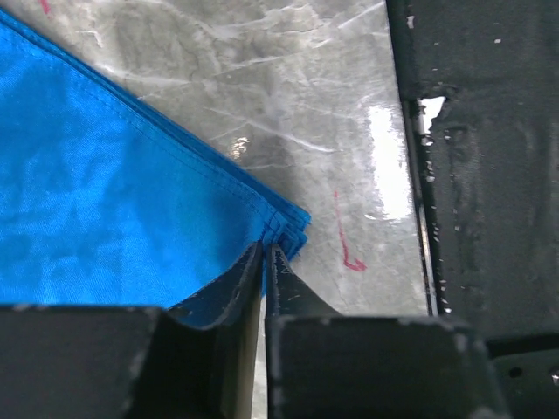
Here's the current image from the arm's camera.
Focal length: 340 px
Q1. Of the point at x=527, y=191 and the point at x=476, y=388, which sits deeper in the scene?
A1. The point at x=527, y=191

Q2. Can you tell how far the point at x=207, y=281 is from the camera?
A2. 16 centimeters

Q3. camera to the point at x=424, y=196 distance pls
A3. 15 centimeters

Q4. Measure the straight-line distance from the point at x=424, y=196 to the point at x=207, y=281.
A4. 11 centimeters

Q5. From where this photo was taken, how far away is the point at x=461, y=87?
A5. 13 centimeters

